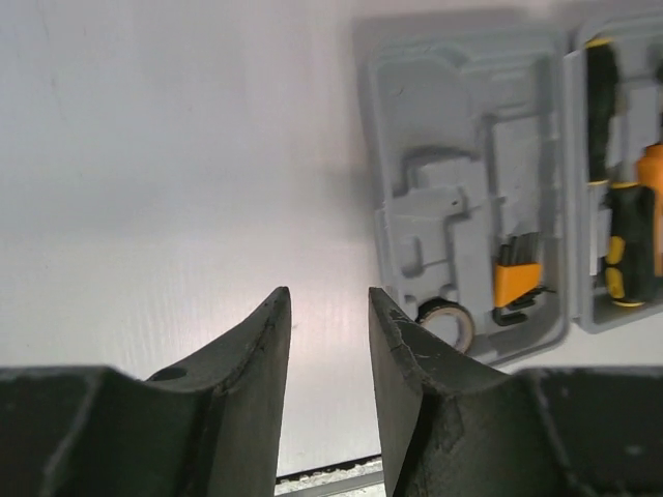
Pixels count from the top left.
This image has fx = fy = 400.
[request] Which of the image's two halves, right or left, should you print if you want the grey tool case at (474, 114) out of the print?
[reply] left
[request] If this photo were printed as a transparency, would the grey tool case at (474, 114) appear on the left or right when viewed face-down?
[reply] left
